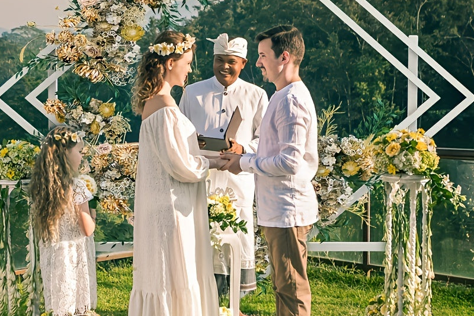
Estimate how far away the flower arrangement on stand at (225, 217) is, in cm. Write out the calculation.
Edge pixels: (219, 193), (219, 247)
True span ≈ 34.1 cm
Span in the image = 247 − 193 = 54 px
Focal length ≈ 760 px
Depth = focal length × true span ÷ span in the image = 760 × 34.1 ÷ 54 = 479.9 cm
